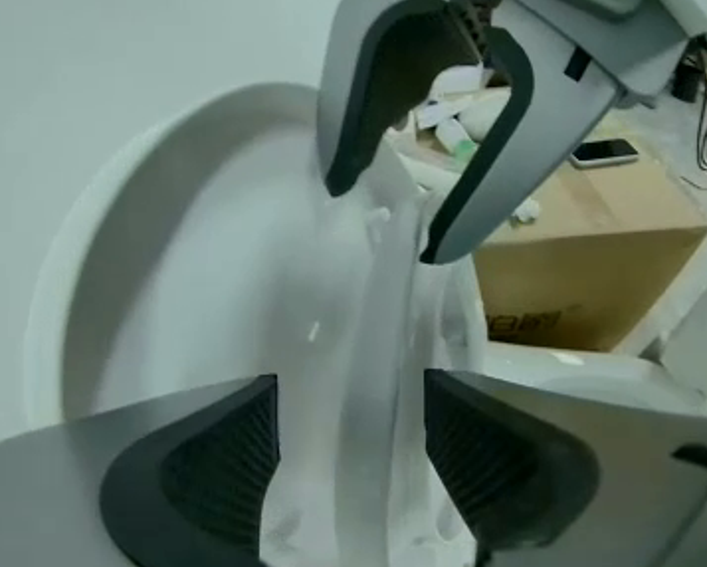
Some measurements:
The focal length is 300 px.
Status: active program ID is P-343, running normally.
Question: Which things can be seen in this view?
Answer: In view are two grey and black grippers, a large white rounded object, a cardboard box, a phone-like device and some small clutter.

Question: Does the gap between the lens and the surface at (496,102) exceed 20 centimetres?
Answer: yes

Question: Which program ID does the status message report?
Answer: The status message reports program ID P-343.

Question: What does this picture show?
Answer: Two grey grippers with black finger pads are working over a large, glossy white rounded object, with a cardboard box and some clutter in the background.

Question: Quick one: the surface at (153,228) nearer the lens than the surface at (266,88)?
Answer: yes

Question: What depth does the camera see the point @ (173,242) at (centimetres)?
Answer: around 11.3 centimetres

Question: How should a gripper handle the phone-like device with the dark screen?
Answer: Hold it gently by its edges and avoid pressing on the screen.

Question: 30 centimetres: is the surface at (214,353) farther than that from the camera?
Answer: no

